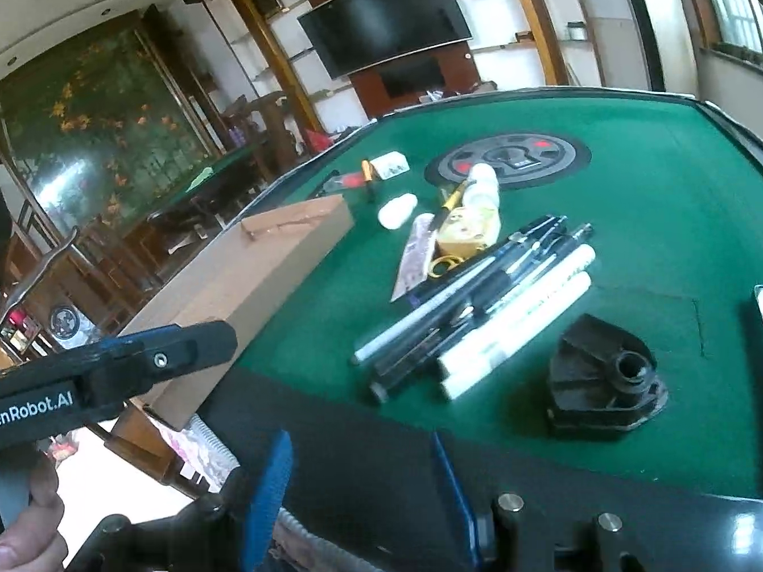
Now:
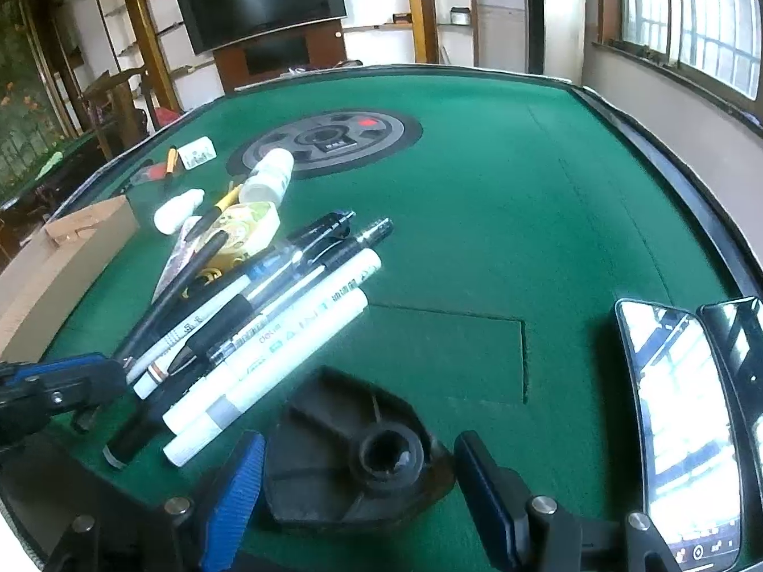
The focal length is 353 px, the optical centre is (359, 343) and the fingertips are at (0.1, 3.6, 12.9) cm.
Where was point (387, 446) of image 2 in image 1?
[629, 365]
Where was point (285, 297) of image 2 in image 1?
[532, 275]
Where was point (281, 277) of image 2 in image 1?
[526, 260]
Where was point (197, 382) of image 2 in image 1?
[471, 332]
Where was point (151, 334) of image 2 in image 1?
[412, 300]
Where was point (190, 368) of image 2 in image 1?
[466, 320]
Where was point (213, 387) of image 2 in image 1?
[486, 336]
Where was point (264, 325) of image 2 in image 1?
[521, 293]
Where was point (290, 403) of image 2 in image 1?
[562, 339]
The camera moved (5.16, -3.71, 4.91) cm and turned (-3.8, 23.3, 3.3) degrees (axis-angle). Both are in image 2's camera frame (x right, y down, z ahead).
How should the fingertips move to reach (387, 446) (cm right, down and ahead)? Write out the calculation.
Match in image 1: (629, 365)
Lens distortion: noticeable, but triangulation still works here
Without the rotation = (629, 365) rotated by (3.8, -23.3, -3.3) degrees = (448, 330)
Shift in y = 330 - 446 = -116 px
Pixels from centre = 330 - 343 = -13 px
Depth = (focal length * move down - pixels from centre * move ahead) / shift = (353 * (-3.71) - (-13) * 4.91) / (-116) = (-1309.63 - (-63.83)) / (-116) = -1245.8 / (-116) = 10.7 cm
Right of the camera ≈ 0.9 cm
Down from the camera ≈ 3.3 cm
Offset = (right, down, depth) - fingertips = (0.9, 3.3, 10.7) - (0.1, 3.6, 12.9) = (0.8, -0.3, -2.2) cm
Between the fingers? yes
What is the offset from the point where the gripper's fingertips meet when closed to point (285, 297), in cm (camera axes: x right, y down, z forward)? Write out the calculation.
Match in image 1: (532, 275)
Lens distortion: too large to triangulate
Depth ≈ 16.2 cm
Right of the camera = (x - centre x) * depth / focal length = (285 - 359) * 16.2 / 353 = -3.4 cm
Down from the camera = (y - centre y) * depth / focal length = (297 - 343) * 16.2 / 353 = -2.1 cm
Offset = (right, down, depth) - fingertips = (-3.4, -2.1, 16.2) - (0.1, 3.6, 12.9) = (-3.5, -5.7, 3.3) cm
Between the fingers? no
